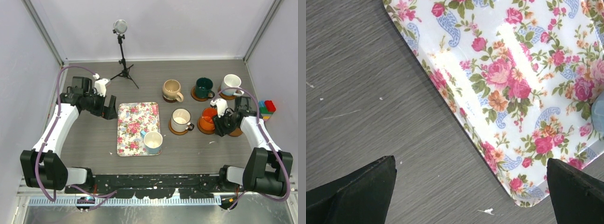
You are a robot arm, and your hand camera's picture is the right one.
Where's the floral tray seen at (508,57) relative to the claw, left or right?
Confirmed: right.

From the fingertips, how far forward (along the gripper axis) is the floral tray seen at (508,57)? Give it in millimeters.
It's 167 mm.

